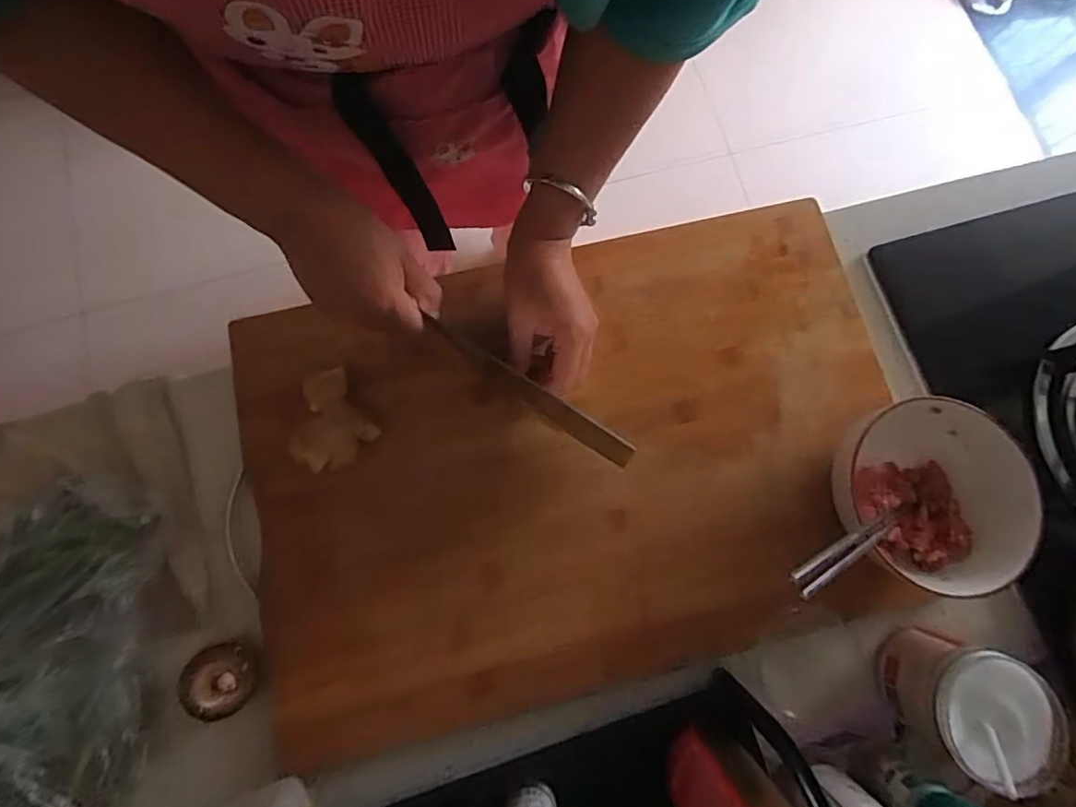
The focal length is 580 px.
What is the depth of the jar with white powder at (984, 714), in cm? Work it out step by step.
Endpoints: (892, 632), (1062, 775)
Actual size ≈ 16.5 cm
Size in pixels = √((1062 − 892)² + (775 − 632)²) = 222 px
Distance from the camera = focal length × actual size ÷ size in pixels = 580 × 16.5 ÷ 222 = 43.1 cm
